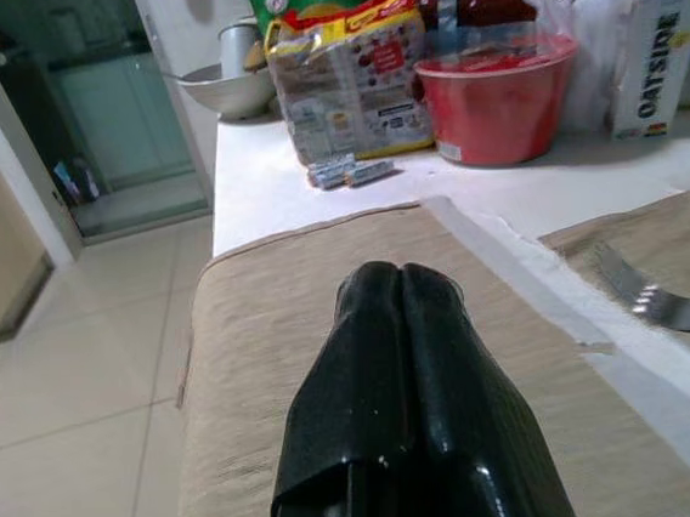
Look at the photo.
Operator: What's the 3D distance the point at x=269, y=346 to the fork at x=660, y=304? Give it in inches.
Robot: 8.1 inches.
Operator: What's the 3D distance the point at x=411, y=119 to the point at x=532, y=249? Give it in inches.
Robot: 8.5 inches.
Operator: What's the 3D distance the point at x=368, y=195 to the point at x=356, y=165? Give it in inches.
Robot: 1.9 inches.
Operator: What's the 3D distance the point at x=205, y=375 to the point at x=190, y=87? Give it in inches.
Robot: 20.6 inches.
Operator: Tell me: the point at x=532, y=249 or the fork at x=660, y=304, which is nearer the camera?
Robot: The fork at x=660, y=304.
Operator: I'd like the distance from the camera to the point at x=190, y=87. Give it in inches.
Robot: 26.3 inches.
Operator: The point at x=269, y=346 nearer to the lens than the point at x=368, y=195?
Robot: Yep.
